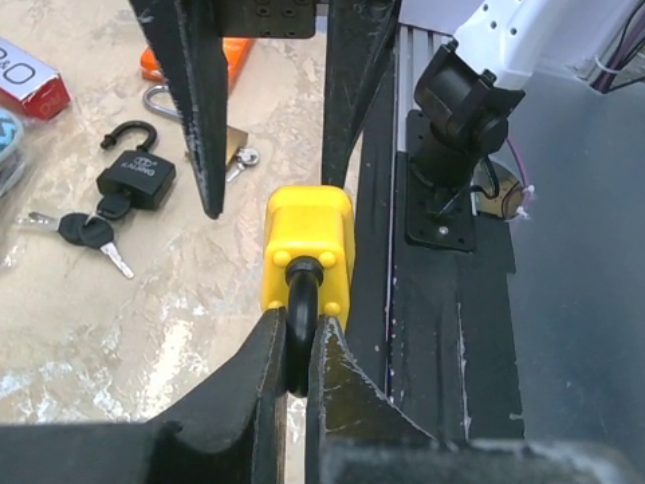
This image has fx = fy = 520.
depth from camera for the point at 441,282
Answer in mm. No need to be exact. Tell me briefly.
Maybe 489 mm.
Looking at this photo, would you say the point at 70,410 is nearer to the camera than the point at 255,204? (yes/no)
yes
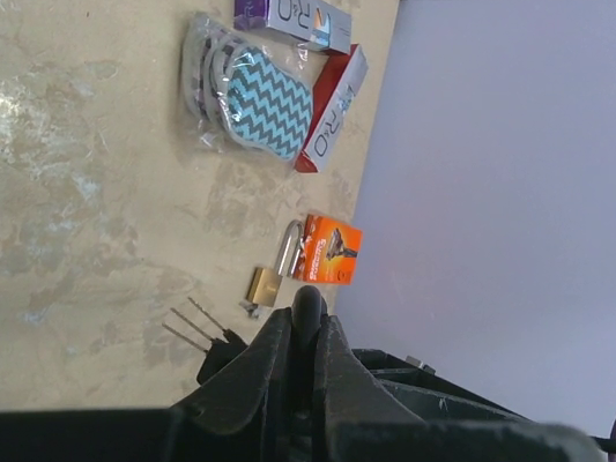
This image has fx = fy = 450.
depth from camera for the point at 199,76
Answer in mm. No need to be exact. Tell me briefly.
Maybe 396 mm.
Looking at this photo, would you say the point at 532,318 is nearer to the camera than the point at 173,141? (yes/no)
no
